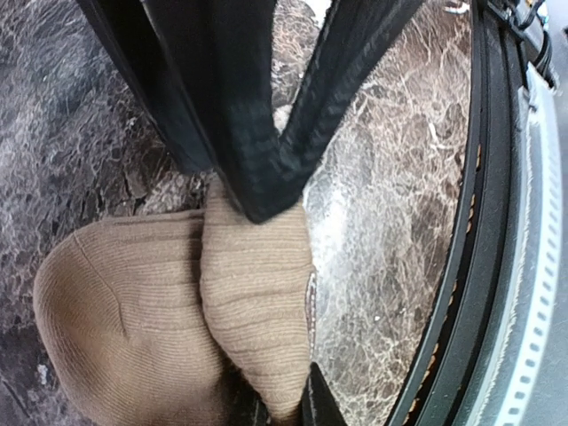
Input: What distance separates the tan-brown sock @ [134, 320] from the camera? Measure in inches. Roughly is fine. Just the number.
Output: 3
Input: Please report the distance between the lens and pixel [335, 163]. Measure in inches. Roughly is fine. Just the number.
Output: 5
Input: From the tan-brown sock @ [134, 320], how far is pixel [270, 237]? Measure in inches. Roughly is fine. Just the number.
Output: 2
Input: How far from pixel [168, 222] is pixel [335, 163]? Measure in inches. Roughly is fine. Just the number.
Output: 3
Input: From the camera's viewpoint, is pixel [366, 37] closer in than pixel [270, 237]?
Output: yes
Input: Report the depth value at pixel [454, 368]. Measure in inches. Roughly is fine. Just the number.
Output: 5
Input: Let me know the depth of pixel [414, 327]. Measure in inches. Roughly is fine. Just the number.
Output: 5
